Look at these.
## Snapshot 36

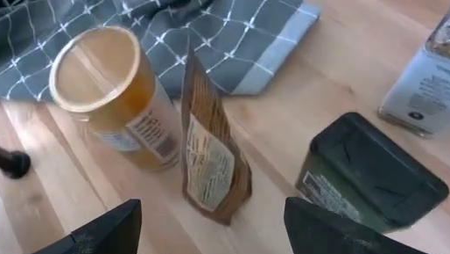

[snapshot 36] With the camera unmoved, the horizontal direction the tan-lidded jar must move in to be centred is right.
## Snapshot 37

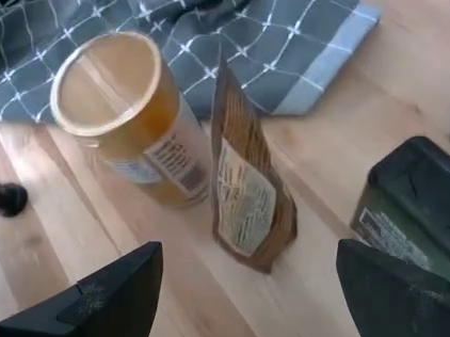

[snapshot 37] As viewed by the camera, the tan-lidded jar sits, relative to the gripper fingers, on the left.
